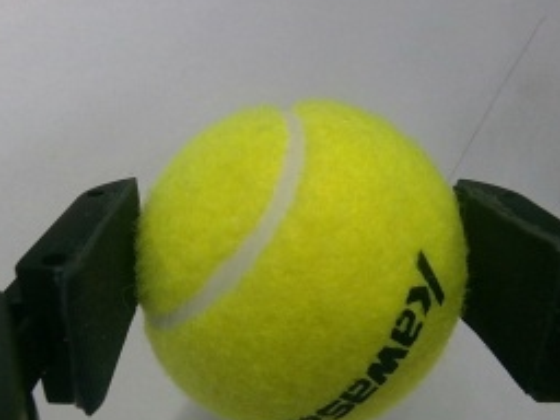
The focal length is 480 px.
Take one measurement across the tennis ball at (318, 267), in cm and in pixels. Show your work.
Actual size ≈ 6.5 cm
Opposite edges: (138, 267), (464, 267)
Size in pixels = 464 - 138 = 326 px
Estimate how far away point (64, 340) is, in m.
0.077
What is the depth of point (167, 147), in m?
0.216
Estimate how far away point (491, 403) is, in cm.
17.6
